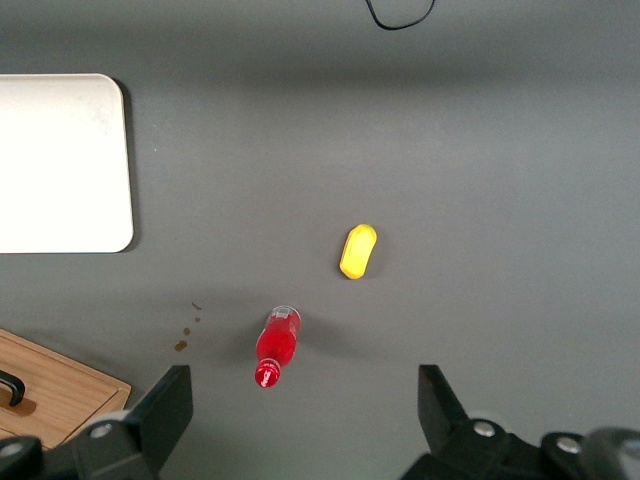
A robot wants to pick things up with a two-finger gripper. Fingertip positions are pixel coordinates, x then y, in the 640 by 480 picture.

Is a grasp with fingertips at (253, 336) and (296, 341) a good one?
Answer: No

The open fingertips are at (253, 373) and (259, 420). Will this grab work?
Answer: No

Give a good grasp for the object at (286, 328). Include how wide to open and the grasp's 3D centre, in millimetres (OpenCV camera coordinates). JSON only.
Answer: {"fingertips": [[248, 359], [291, 367]], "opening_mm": 54, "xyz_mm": [-68, 152, 476]}

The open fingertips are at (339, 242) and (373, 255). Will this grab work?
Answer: Yes

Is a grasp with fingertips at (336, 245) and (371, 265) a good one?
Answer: Yes

